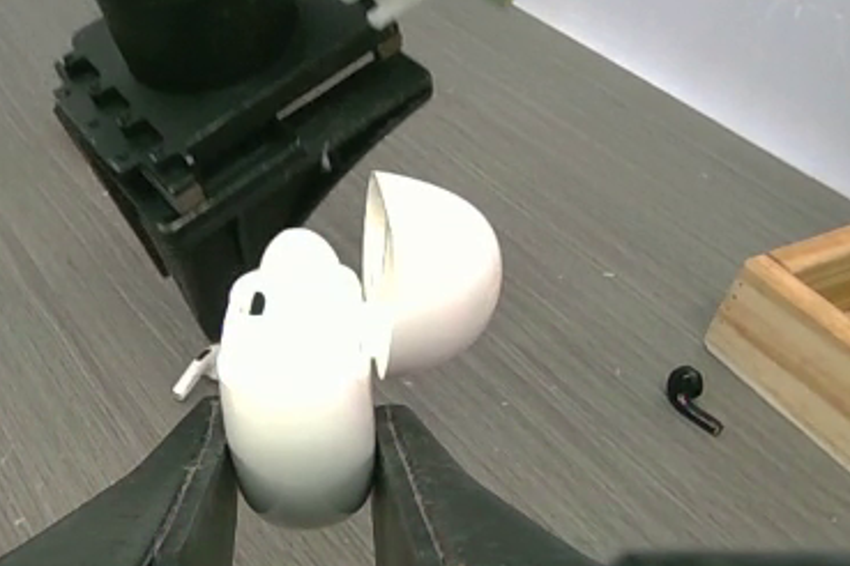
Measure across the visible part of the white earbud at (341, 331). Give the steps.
Real size ≈ 4.9 cm
Edge pixels: (240, 478), (441, 188)
Size in pixels = sqrt((441 - 240)^2 + (478 - 188)^2) = 353 px
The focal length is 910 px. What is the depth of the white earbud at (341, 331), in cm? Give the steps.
Distance from the camera = focal length * real size / size in pixels = 910 * 4.9 / 353 = 12.6 cm
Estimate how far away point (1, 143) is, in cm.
50.0
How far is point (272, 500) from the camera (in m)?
0.12
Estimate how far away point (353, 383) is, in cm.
11.5
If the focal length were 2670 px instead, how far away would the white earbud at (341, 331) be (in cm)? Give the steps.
Distance from the camera = focal length * real size / size in pixels = 2670 * 4.9 / 353 = 37.1 cm
